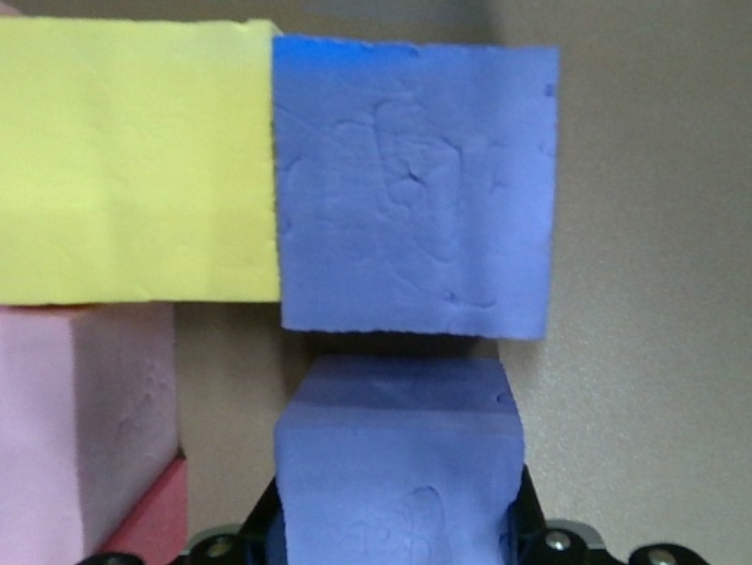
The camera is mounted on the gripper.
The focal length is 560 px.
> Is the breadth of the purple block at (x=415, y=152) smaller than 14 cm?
yes
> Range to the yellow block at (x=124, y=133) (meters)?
roughly 0.113 m
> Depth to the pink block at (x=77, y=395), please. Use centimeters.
roughly 12.6 cm
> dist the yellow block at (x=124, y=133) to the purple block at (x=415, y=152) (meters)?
roughly 0.060 m
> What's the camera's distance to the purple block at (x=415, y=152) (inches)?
roughly 4.6 in
